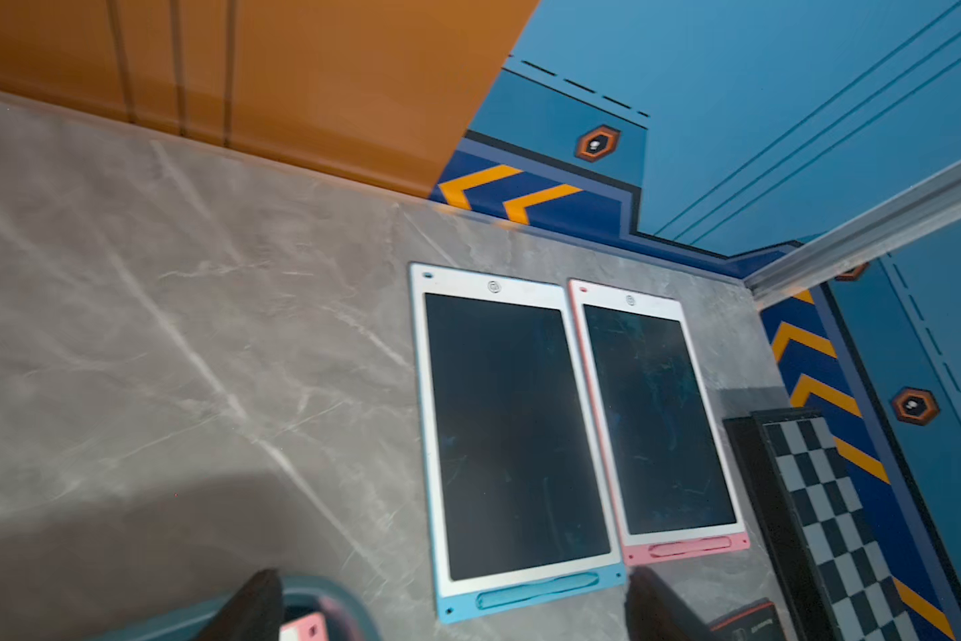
gripper pushed 15 cm where it points... still short of the blue-edged white tablet at (519, 503)? Yes
Sideways, where's the blue-edged white tablet at (519, 503) compared to the fingertips (centimetres)? Use signs: + is left. -5.7
